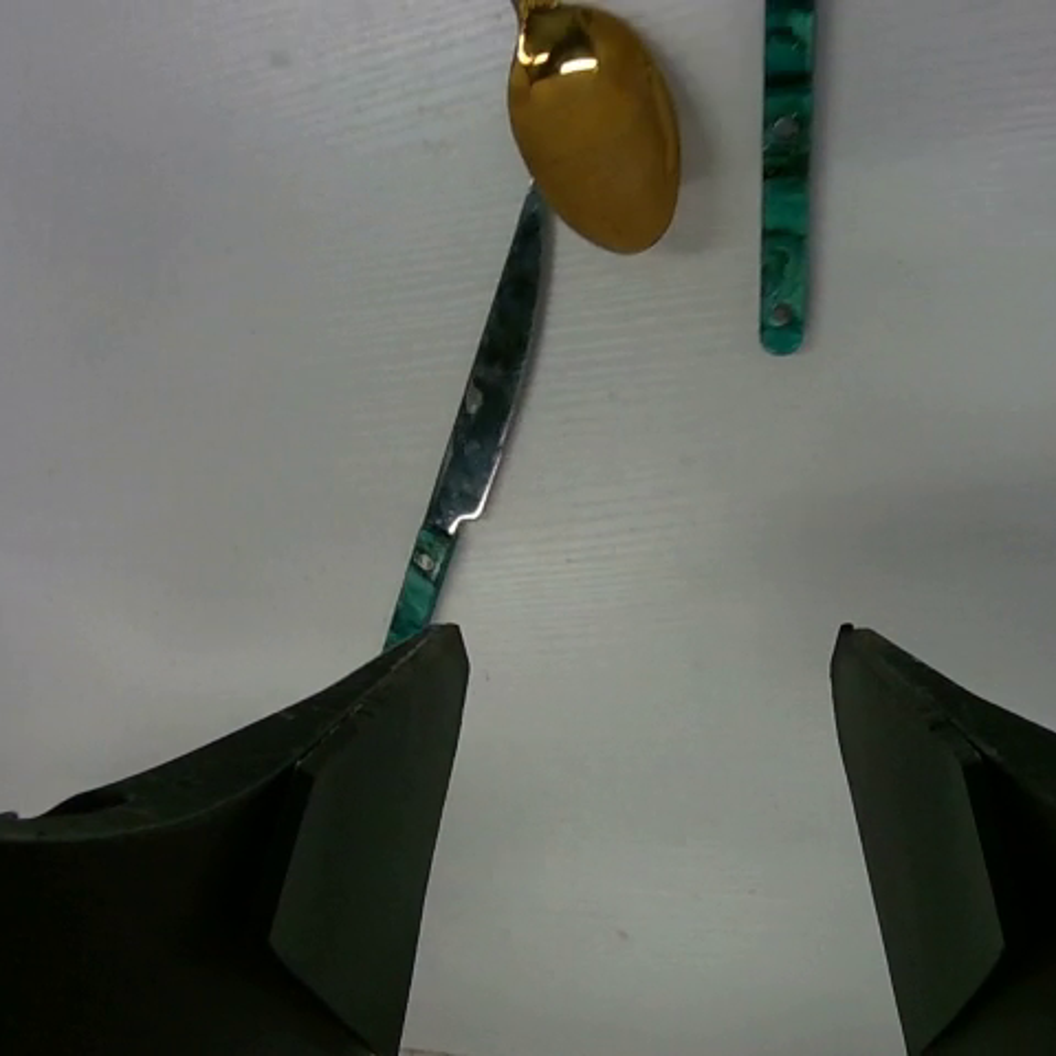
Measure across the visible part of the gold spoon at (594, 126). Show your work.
Actual span ≈ 4.3 cm
Edges: (511, 126), (676, 126)
Span in pixels = 676 - 511 = 165 px
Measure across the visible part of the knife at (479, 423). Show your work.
Actual span ≈ 1.9 cm
Edges: (455, 416), (509, 433)
Span in pixels = sqrt((509 - 455)^2 + (433 - 416)^2) = 57 px
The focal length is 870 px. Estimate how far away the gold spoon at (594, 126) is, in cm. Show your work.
Distance = focal length * actual span / span in pixels = 870 * 4.3 / 165 = 22.7 cm
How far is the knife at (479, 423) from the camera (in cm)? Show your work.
Distance = focal length * actual span / span in pixels = 870 * 1.9 / 57 = 29.0 cm
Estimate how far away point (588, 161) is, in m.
0.219
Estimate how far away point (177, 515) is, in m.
0.326
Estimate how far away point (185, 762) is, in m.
0.087
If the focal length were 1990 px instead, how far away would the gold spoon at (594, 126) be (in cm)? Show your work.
Distance = focal length * actual span / span in pixels = 1990 * 4.3 / 165 = 51.9 cm
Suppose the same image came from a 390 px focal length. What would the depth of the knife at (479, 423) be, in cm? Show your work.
Distance = focal length * actual span / span in pixels = 390 * 1.9 / 57 = 13.0 cm
